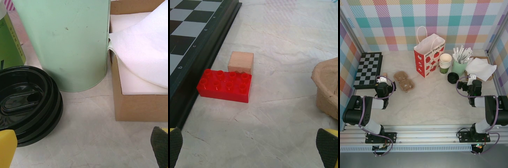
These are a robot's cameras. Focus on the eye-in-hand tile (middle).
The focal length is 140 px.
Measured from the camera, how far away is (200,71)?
0.182 m

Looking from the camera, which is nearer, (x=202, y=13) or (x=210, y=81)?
(x=210, y=81)

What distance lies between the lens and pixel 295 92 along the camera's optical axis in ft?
0.611

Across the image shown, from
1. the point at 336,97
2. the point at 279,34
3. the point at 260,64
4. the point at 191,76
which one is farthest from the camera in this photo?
the point at 279,34

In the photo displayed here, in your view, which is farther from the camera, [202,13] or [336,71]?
[202,13]

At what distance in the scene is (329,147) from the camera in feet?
0.272

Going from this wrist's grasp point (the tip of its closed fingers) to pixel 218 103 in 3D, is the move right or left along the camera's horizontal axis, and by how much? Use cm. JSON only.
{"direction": "left", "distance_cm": 4.1}

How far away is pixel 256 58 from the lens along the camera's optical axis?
227 millimetres

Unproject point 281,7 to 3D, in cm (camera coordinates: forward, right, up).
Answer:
(34.4, 6.8, 19.1)

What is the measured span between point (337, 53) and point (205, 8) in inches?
9.69

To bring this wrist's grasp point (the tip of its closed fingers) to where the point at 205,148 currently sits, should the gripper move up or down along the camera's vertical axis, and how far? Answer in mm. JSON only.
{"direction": "down", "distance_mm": 31}

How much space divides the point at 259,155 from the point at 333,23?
30.6 centimetres

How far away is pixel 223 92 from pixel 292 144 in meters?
0.094

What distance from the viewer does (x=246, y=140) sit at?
14.5cm

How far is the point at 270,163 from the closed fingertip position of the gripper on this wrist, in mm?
61

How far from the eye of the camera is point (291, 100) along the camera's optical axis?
0.582 ft

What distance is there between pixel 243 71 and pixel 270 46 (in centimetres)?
9.7

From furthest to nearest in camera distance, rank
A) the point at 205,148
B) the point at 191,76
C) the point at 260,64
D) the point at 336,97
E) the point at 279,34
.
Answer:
the point at 279,34
the point at 260,64
the point at 191,76
the point at 205,148
the point at 336,97

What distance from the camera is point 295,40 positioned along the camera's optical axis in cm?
25.8

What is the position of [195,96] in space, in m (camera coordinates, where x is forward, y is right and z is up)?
(0.173, -0.075, -0.016)

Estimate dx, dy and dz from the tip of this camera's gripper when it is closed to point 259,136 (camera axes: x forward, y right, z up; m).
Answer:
(0.056, 0.009, -0.021)

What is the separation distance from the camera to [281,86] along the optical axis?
0.191m

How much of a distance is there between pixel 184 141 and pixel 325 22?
1.117 ft

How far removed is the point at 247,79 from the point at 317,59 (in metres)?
0.130

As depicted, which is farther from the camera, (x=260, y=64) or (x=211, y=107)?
(x=260, y=64)

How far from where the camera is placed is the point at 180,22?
0.704ft

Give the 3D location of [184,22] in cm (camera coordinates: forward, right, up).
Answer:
(21.4, -11.1, 9.8)
